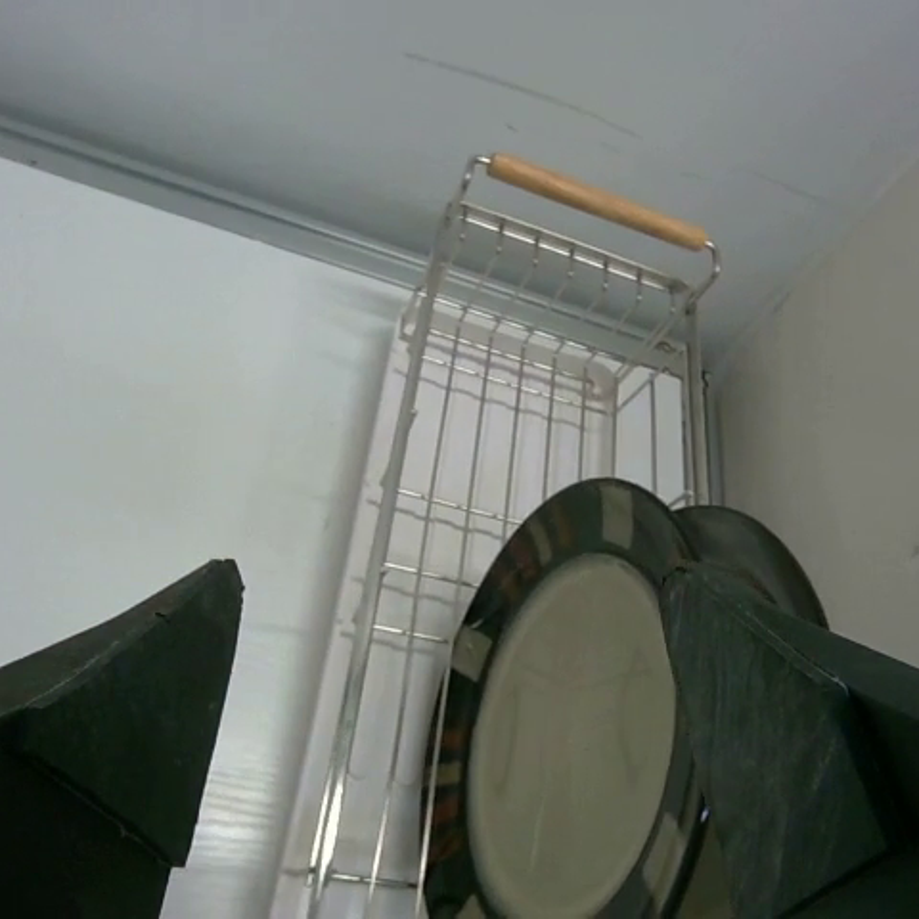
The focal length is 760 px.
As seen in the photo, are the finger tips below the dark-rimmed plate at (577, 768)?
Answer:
no
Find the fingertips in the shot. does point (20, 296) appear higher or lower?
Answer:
higher
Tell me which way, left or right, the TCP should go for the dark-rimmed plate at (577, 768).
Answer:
right
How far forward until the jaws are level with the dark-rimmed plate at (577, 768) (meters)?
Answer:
0.029m
